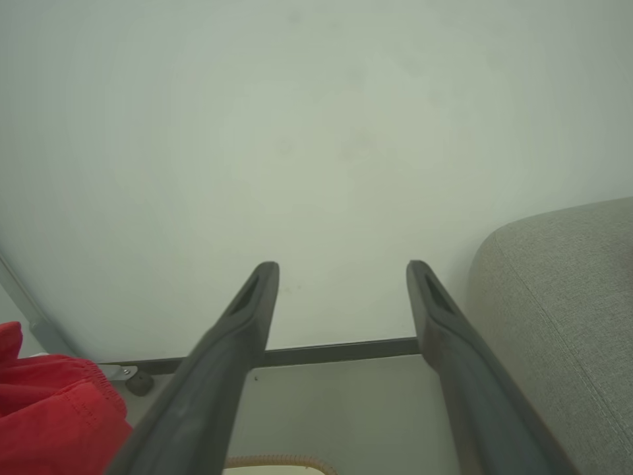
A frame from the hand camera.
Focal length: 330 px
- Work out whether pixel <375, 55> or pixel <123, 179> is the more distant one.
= pixel <123, 179>
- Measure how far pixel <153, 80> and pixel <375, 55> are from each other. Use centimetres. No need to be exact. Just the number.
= 34
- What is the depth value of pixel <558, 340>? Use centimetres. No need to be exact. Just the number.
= 26
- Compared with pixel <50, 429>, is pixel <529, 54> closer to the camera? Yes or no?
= no
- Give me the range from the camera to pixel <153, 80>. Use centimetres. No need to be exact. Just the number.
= 54
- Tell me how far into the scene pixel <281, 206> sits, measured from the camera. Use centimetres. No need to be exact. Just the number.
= 61
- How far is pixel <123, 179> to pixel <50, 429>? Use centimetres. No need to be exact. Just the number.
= 51
